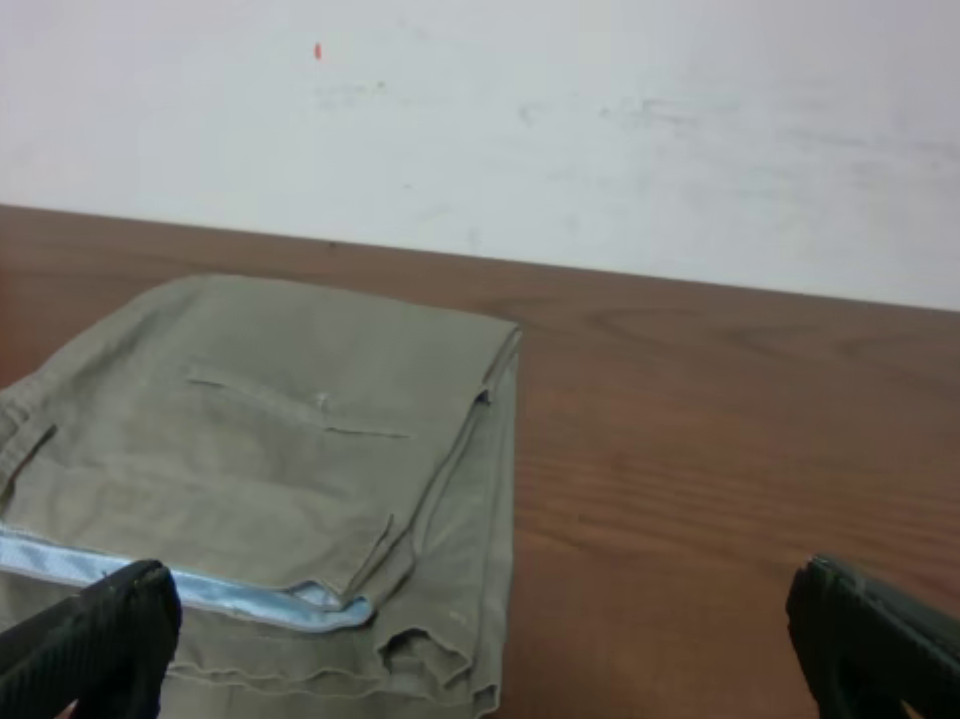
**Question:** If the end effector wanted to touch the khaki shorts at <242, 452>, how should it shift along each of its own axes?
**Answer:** 12cm left, 11cm down, 19cm forward

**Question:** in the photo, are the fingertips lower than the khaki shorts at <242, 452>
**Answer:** yes

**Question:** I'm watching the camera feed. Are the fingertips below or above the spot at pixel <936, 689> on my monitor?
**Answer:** above

